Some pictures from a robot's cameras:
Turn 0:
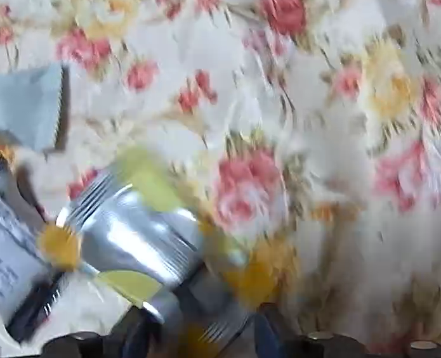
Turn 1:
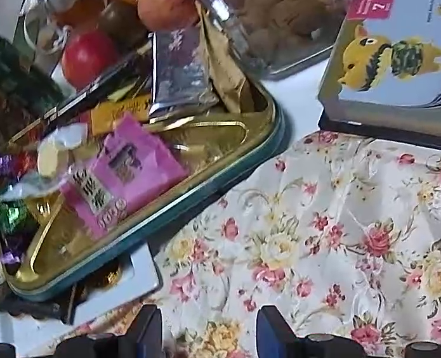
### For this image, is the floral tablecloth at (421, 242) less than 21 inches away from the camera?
yep

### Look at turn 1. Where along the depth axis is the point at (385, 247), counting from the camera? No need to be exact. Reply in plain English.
Maybe 13 inches.

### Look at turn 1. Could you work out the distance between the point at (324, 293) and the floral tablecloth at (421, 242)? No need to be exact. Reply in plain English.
I'd say 3 inches.

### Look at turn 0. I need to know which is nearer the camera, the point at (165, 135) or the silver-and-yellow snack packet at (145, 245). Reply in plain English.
Looks like the silver-and-yellow snack packet at (145, 245).

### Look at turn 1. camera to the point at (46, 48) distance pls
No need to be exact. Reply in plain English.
That's 25 inches.

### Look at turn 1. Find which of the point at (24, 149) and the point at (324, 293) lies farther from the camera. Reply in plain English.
Probably the point at (24, 149).

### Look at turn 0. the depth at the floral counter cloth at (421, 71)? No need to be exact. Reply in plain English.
It's roughly 7 inches from the lens.

